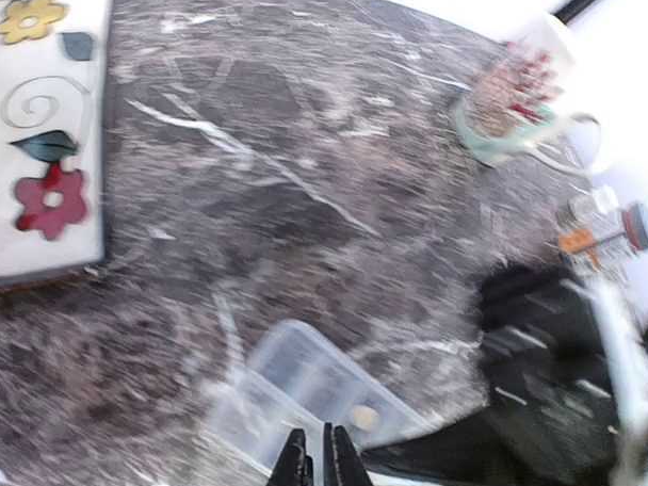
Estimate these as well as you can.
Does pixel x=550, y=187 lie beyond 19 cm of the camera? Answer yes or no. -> yes
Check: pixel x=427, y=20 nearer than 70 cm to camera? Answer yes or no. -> yes
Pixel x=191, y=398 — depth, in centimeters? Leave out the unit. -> 14.5
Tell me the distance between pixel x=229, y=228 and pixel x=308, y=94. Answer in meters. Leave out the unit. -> 0.122
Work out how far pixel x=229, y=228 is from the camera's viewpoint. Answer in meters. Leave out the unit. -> 0.182
